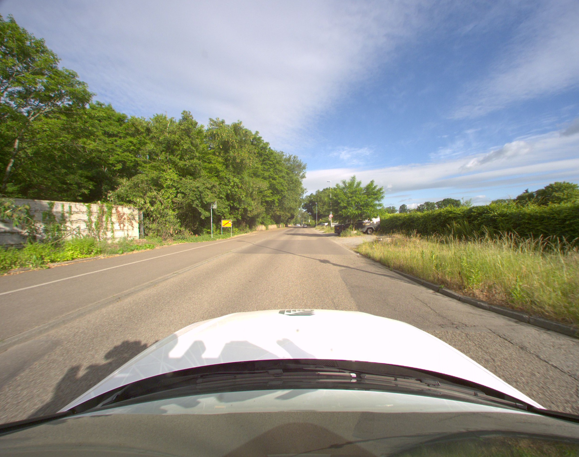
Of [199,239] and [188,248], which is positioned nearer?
[188,248]

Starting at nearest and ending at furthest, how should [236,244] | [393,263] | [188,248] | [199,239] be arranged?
1. [393,263]
2. [188,248]
3. [236,244]
4. [199,239]

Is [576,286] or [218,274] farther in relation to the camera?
[218,274]

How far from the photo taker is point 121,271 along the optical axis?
254 inches

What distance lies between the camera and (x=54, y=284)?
512cm

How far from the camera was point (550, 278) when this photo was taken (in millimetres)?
3997

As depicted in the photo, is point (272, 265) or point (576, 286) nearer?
point (576, 286)

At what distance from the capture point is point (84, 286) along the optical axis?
497 cm

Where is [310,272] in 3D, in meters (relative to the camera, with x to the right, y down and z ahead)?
(0.52, 1.37, 6.62)

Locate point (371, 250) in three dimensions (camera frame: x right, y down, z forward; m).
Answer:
(3.60, 1.04, 10.00)

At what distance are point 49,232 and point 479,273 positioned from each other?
61.8 ft

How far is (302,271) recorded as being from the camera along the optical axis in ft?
22.2

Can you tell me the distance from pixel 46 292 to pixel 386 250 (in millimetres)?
10590

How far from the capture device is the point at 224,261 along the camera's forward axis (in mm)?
8629

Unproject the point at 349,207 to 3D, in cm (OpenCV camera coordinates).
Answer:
(542, -192, 2113)

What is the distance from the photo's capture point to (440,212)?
1571 cm

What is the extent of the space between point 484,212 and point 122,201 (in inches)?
1012

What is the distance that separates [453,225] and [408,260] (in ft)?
30.8

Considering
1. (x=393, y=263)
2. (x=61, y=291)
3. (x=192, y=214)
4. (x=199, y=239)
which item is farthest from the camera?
(x=192, y=214)

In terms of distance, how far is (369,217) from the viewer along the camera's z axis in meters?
22.3

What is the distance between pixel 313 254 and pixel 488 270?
22.2ft

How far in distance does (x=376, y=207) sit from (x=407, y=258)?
1623 centimetres

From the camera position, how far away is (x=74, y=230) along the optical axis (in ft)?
42.4
